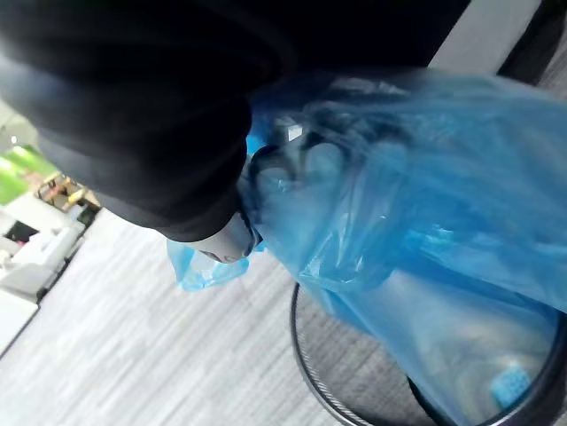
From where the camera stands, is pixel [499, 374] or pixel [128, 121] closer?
Pixel [128, 121] is closer to the camera.
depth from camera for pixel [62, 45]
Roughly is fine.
9cm, roughly.
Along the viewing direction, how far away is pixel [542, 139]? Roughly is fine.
16cm or so.
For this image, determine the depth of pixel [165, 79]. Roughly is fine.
11cm.
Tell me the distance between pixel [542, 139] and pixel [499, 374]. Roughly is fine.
Close to 15cm.
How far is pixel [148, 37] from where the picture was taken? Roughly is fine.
Pixel [148, 37] sits about 10cm away.
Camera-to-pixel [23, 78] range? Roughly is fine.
About 9cm from the camera.
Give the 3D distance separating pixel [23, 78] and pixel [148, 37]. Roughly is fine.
Roughly 5cm in a straight line.
